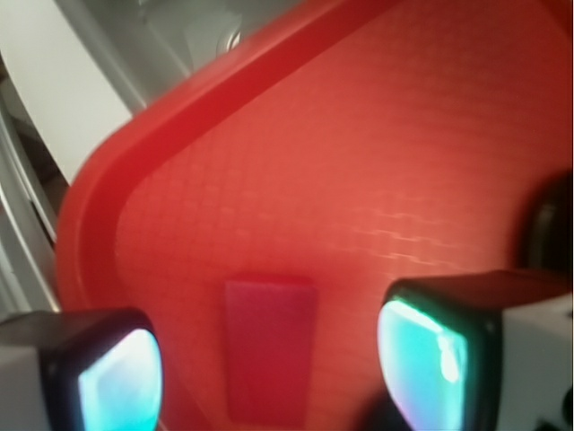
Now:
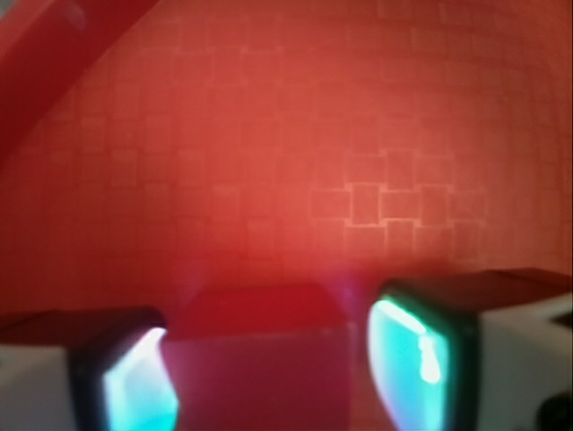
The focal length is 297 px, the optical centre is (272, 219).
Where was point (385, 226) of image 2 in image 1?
[355, 250]
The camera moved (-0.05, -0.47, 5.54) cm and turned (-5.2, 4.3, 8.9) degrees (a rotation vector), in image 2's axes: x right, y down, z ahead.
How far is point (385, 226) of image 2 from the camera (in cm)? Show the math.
Same point in image 1: (355, 250)
Lens distortion: small
Corrected for the turn = (355, 250) rotated by (5.2, -4.3, -8.9) degrees = (333, 212)
Parallax in x = 333 - 385 = -52 px
Pixels from centre = 333 - 272 = 61 px
Depth = (focal length * move right - pixels from centre * move ahead) / parallax = (297 * (-0.05) - 61 * 5.54) / (-52) = (-14.85 - 337.94) / (-52) = -352.79 / (-52) = 6.8 cm
